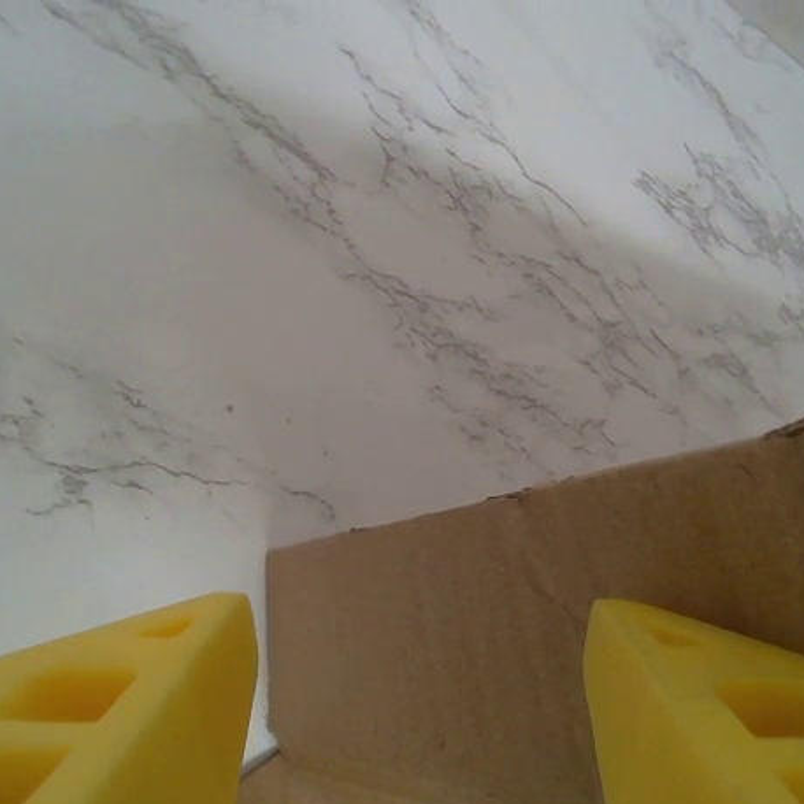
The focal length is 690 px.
> If we only count the gripper's forward direction, how far is the box at column 429, row 711 from the fingertips?
1.9 centimetres
> Verify: TCP axis passes within 2 centimetres of the box at column 429, row 711.
No
